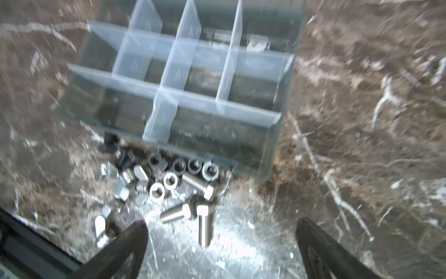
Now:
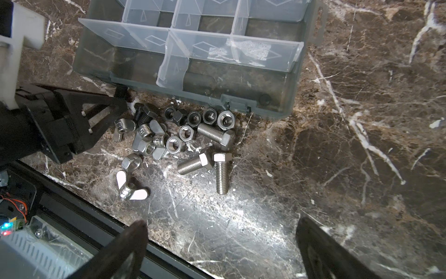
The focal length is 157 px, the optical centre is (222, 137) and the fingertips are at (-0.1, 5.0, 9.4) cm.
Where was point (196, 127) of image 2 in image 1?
[181, 175]
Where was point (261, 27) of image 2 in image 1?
[245, 82]
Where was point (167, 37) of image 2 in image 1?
[157, 93]
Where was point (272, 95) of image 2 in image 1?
[254, 148]
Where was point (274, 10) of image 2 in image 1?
[257, 71]
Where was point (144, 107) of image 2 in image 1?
[129, 152]
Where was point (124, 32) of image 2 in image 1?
[115, 81]
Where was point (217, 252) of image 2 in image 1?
out of view
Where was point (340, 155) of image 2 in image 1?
[316, 210]
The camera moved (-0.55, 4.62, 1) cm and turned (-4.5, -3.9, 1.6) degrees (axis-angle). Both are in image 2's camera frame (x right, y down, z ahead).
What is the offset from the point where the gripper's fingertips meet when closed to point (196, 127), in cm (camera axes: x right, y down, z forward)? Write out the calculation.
Same point in image 1: (181, 175)
Lens distortion: small, but non-square pixels can throw off triangulation
Estimated depth ~ 21.7 cm
Right of the camera = (x - centre x) * depth / focal length = (196 - 222) * 21.7 / 157 = -3.6 cm
Down from the camera = (y - centre y) * depth / focal length = (127 - 137) * 21.7 / 157 = -1.4 cm
From the fingertips = (right, down, depth) - fingertips = (-3.6, -1.4, 21.7) - (-0.1, 5.0, 9.4) = (-3.5, -6.4, 12.3) cm
Between the fingers? no
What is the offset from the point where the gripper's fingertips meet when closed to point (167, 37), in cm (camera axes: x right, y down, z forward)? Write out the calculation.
Same point in image 1: (157, 93)
Lens distortion: small
Without the rotation = (157, 93) rotated by (4.5, 3.9, -1.6) degrees = (166, 82)
Shift in y = 82 - 37 = 45 px
Pixels from centre = 82 - 137 = -55 px
Depth = (focal length * move down - pixels from centre * move ahead) / shift = (157 * 4.62 - (-55) * 1) / 45 = (725.34 - (-55)) / 45 = 780.34 / 45 = 17.3 cm
Right of the camera ~ -6.1 cm
Down from the camera ~ -10.4 cm
From the fingertips = (right, down, depth) - fingertips = (-6.1, -10.4, 17.3) - (-0.1, 5.0, 9.4) = (-6.0, -15.4, 7.9) cm
Between the fingers? no
